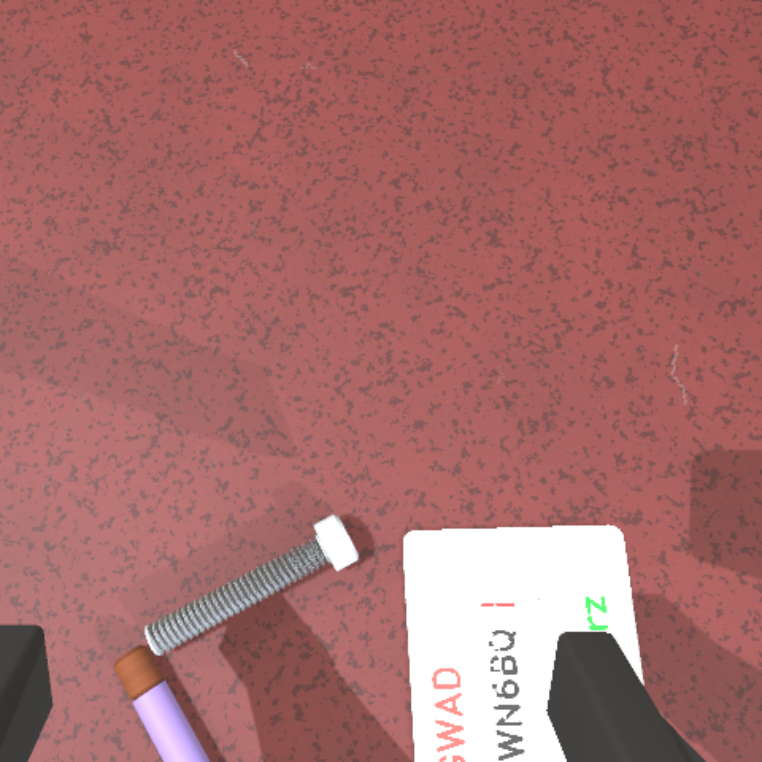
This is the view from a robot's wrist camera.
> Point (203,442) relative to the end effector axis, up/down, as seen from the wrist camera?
Up 6 millimetres
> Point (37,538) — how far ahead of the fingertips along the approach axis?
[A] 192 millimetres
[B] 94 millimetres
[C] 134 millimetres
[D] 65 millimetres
D
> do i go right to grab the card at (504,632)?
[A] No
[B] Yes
B
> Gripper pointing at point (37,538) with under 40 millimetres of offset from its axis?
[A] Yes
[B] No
B
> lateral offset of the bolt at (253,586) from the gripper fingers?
Left 12 millimetres
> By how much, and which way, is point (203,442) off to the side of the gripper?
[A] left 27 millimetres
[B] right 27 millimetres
A
